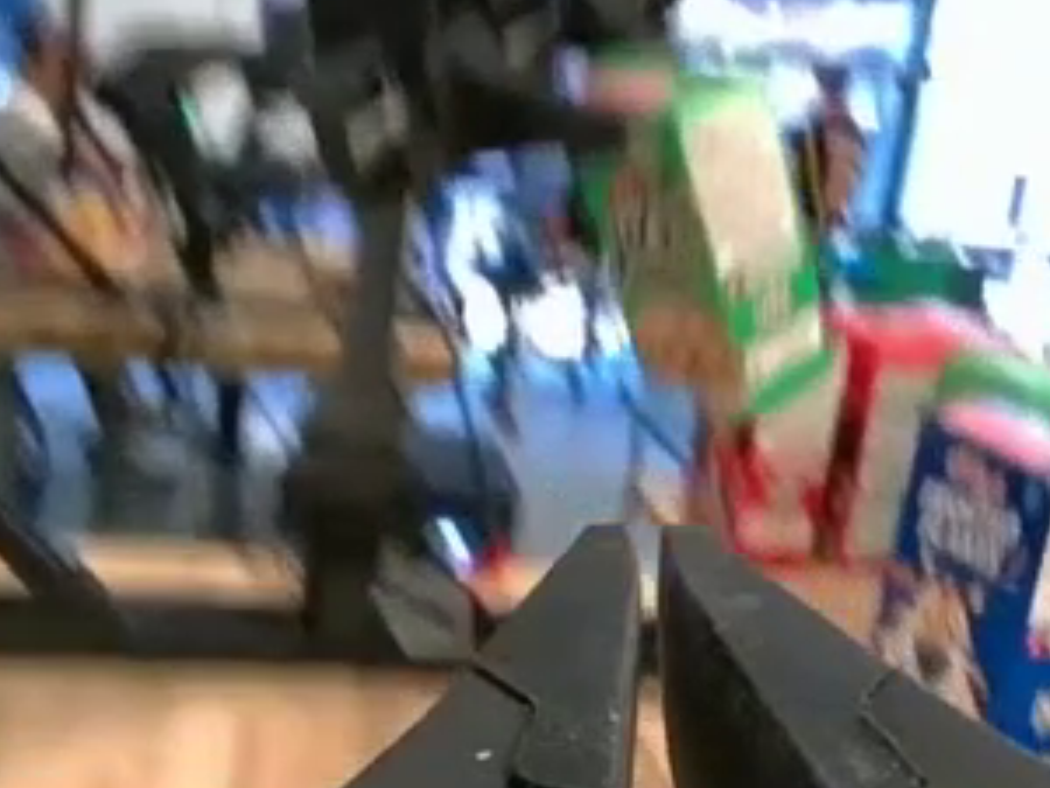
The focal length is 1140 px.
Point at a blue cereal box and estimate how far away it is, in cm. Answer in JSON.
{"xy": [1030, 509], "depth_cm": 33.3}
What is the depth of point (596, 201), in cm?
42.0
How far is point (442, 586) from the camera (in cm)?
76.0
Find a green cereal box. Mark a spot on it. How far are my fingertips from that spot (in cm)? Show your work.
Where the fingertips would meet: pixel (667, 583), depth ≈ 10.9 cm
Green cereal box: pixel (694, 208), depth ≈ 38.1 cm
Ahead = object depth - fingertip depth = 38.1 - 10.9 = 27.2 cm
Right of the fingertips ≈ 3.6 cm
Down from the fingertips ≈ -7.9 cm
Total distance = sqrt(ahead^2 + right^2 + down^2) = sqrt(27.2^2 + 3.6^2 + (-7.9)^2) = 28.6 cm
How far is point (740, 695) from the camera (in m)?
0.07
